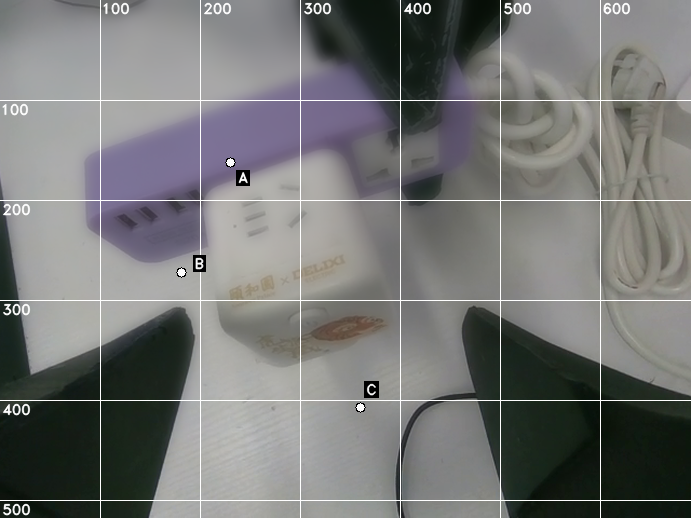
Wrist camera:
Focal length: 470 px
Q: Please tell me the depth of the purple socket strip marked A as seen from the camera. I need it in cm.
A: roughly 16.6 centimeters
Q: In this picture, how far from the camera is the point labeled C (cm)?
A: roughly 31.2 centimeters
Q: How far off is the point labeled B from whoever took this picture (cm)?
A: roughly 36.1 centimeters
